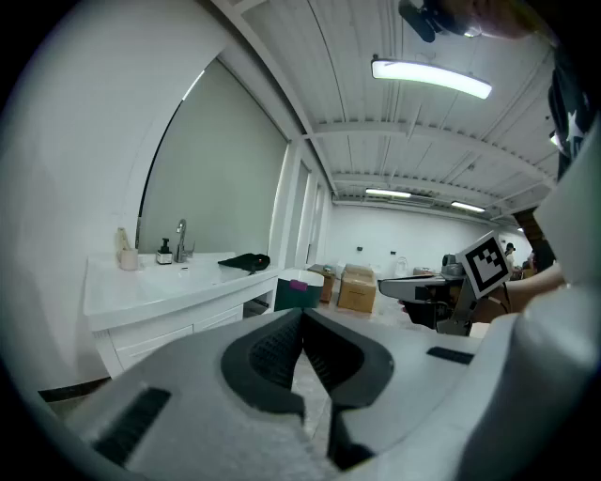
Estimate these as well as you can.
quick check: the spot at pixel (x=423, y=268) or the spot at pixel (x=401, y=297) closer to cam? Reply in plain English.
Between the spot at pixel (x=423, y=268) and the spot at pixel (x=401, y=297), the lens is nearest to the spot at pixel (x=401, y=297).
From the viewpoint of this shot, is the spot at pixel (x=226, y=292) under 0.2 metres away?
No
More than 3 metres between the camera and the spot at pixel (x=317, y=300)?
No
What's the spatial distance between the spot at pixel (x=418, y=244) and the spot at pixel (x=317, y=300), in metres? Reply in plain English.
Between the spot at pixel (x=418, y=244) and the spot at pixel (x=317, y=300), the distance is 4.68 metres.
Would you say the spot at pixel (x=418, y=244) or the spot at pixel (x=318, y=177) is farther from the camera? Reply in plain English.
Between the spot at pixel (x=418, y=244) and the spot at pixel (x=318, y=177), the one lying at greater depth is the spot at pixel (x=418, y=244).
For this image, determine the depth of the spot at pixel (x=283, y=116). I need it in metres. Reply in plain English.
The range from the camera to the spot at pixel (x=283, y=116) is 1.55 metres.
